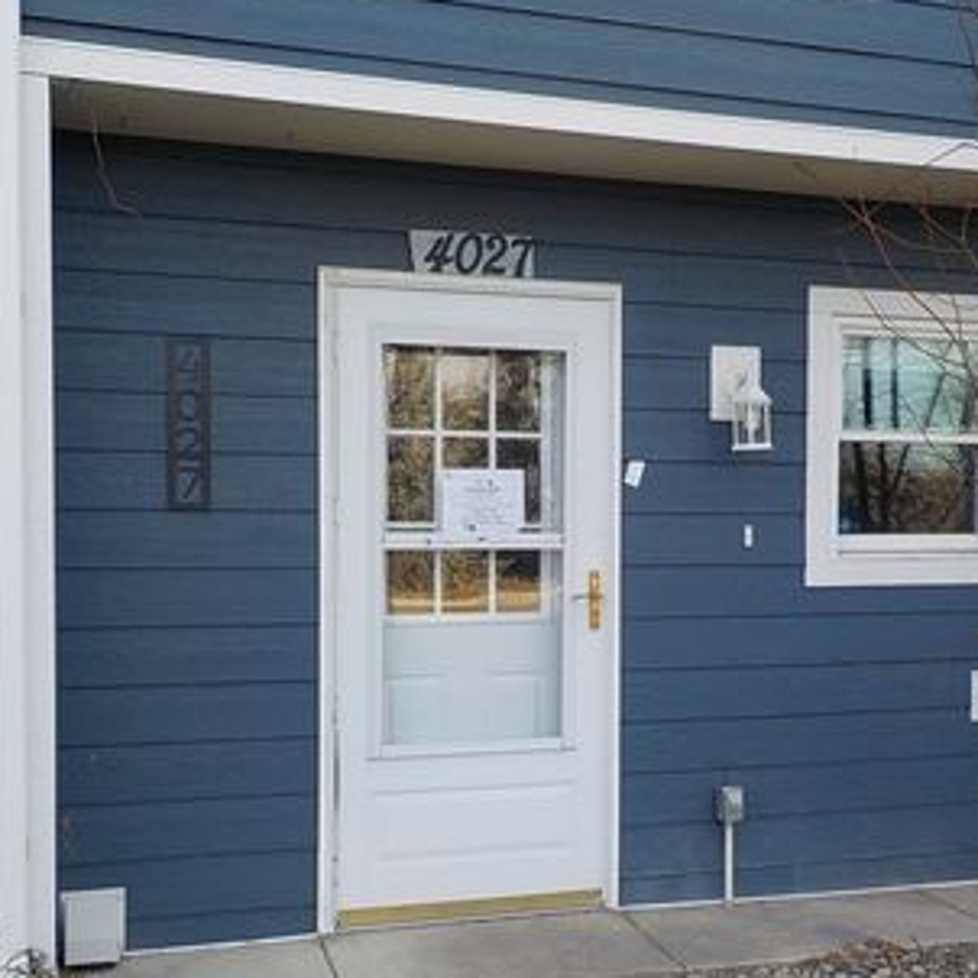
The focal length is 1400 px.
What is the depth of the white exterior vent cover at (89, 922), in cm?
416.6
